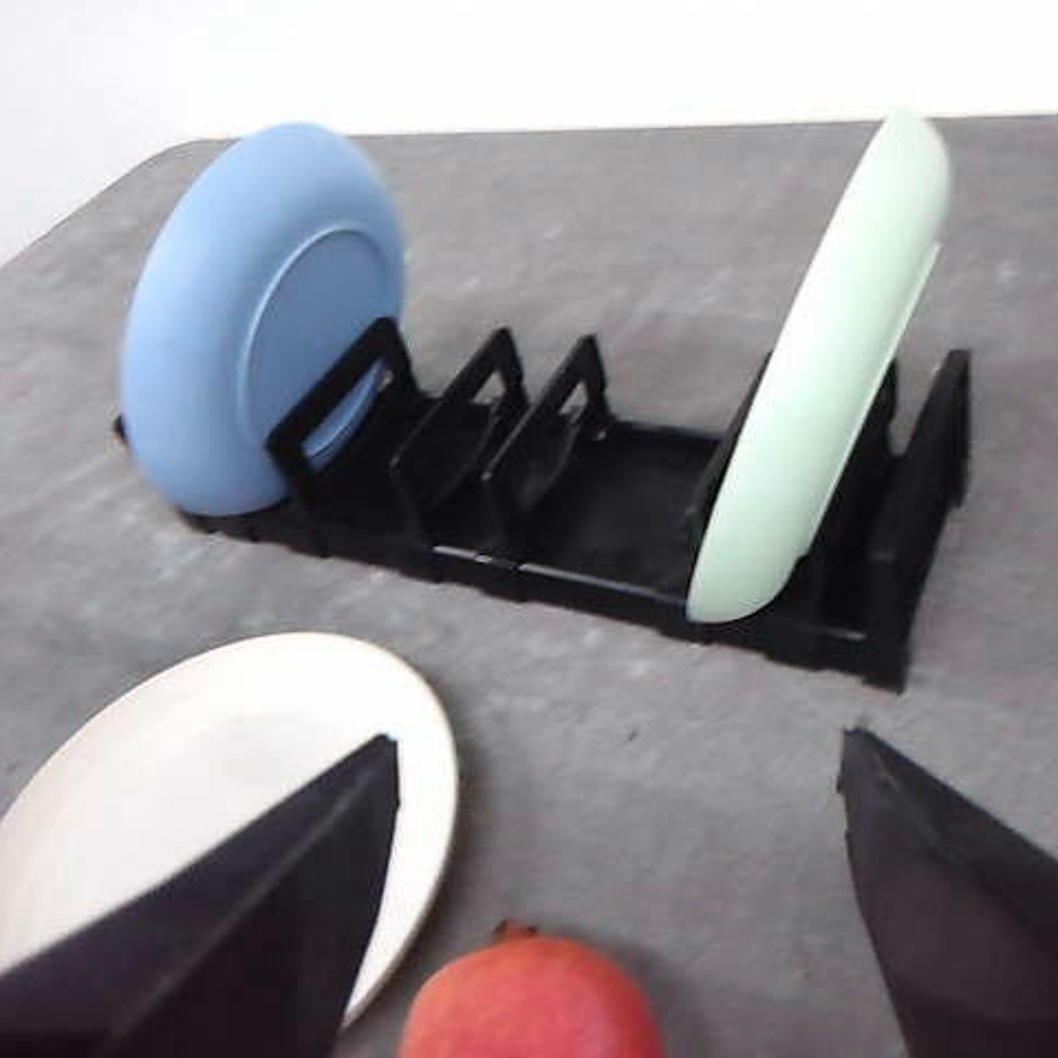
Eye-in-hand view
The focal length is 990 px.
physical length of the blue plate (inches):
6.9
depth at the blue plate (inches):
16.5
